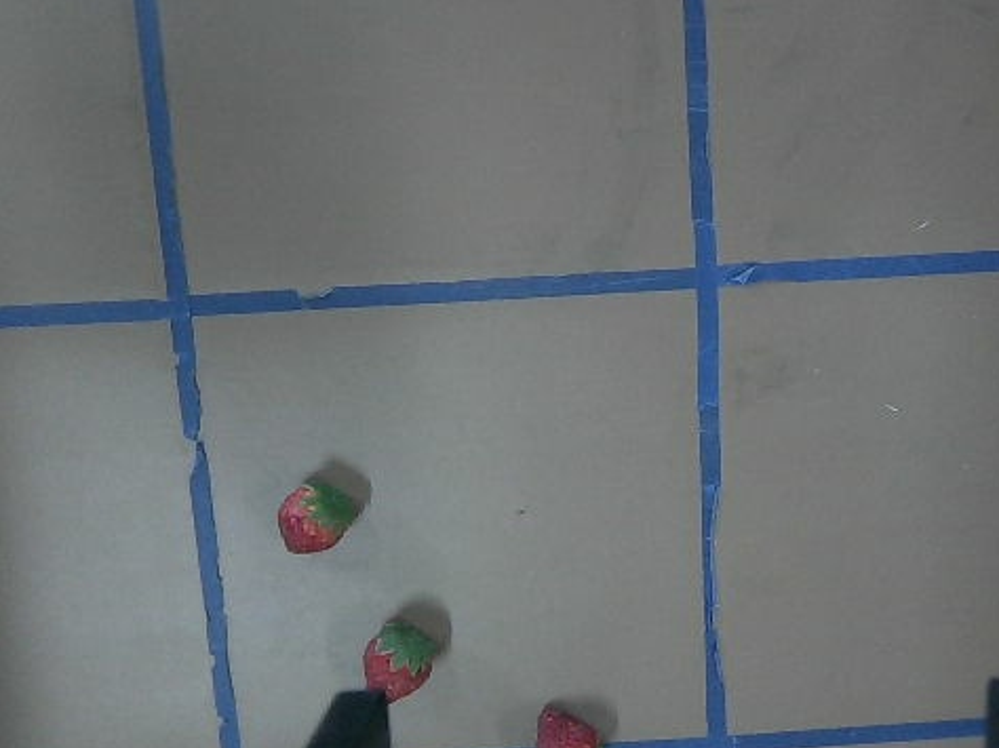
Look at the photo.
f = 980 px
### How far do you have to raise or lower the gripper, in its own frame, to point straight at the red strawberry at 570,746? Report lengths in cm. Roughly is fine.
down 16 centimetres

### What distance along the pointing axis separates the jaws from the red strawberry at 570,746? Report lengths in cm. Roughly is fine.
roughly 29 centimetres

### is the gripper right of the red strawberry at 570,746
Reply YES or NO.
YES

